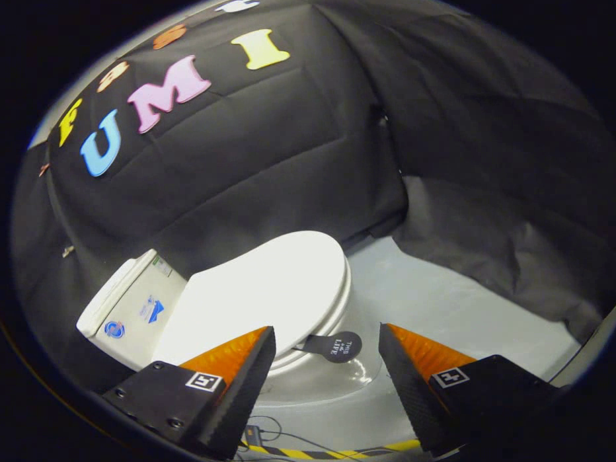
- Quick check: how far is the surface at (443, 258) from the pale grey floor at (461, 310) (centimeters)?
- Looks like 28.1 centimetres.
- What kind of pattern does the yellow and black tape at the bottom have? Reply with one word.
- Striped
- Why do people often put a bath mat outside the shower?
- It soaks up dripping water and helps stop people slipping on a wet floor.
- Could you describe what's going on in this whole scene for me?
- A white toilet with its lid closed stands on a pale grey floor, in front of dark fabric hung up as a backdrop. Colourful cut-out letters are fixed to the fabric, and a dark tag-like item with writing on it hangs by the toilet seat. Two gripper fingers with orange parts reach in from the bottom of the view.
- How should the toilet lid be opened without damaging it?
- Lift it gently by its front edge and swing it up towards the tank until it rests there.
- Could you estimate how far the pale grey floor at (461, 310) is from the camera (centimeters)?
- The camera is 43.5 centimetres from the pale grey floor at (461, 310).
